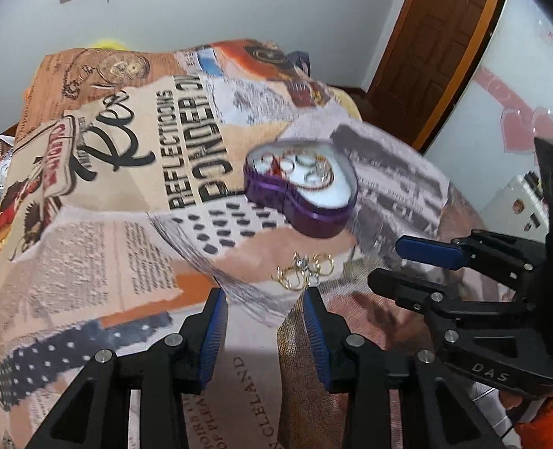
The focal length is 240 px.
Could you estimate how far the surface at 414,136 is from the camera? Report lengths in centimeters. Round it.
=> 163 centimeters
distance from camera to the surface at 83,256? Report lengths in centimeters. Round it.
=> 12 centimeters
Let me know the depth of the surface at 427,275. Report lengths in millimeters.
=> 188 millimeters
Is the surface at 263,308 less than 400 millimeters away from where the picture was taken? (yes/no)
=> yes
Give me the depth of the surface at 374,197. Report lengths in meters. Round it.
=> 0.23 meters
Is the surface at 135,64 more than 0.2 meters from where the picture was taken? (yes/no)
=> yes
